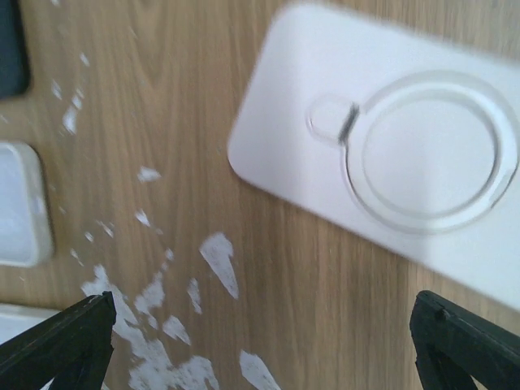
Up or down, in the image from the gripper's camera, to point the fingers at the dark phone? Up
For the next grasp on the dark phone, shift left or shift right? Left
How much more must the gripper move forward for its fingers to be level with the dark phone, in centimetres? A rough figure will do. Spell it out. Twelve centimetres
